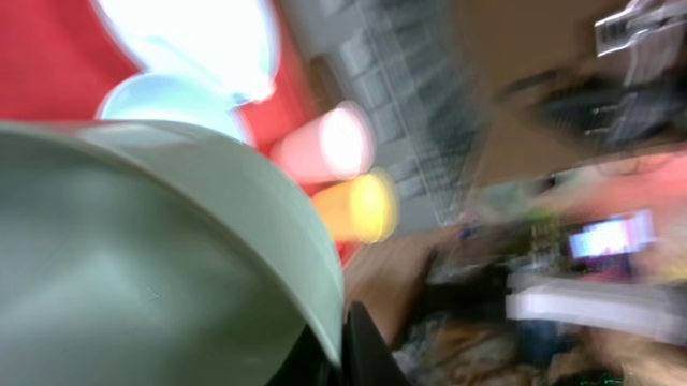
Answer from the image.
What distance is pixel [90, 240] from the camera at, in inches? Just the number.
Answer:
4.8
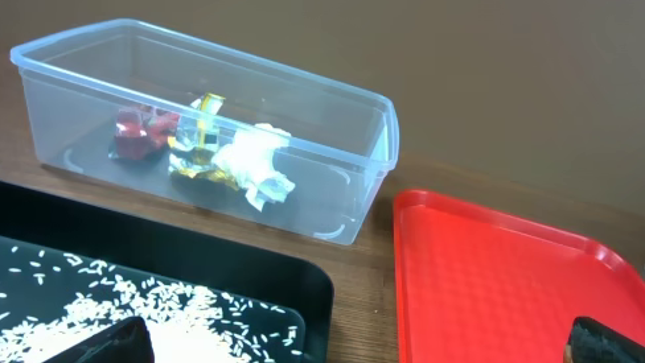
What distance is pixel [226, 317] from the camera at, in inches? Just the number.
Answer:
11.8
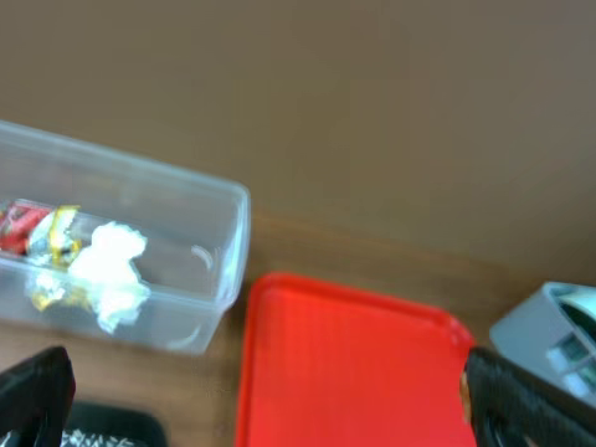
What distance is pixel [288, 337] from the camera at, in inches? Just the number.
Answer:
17.7
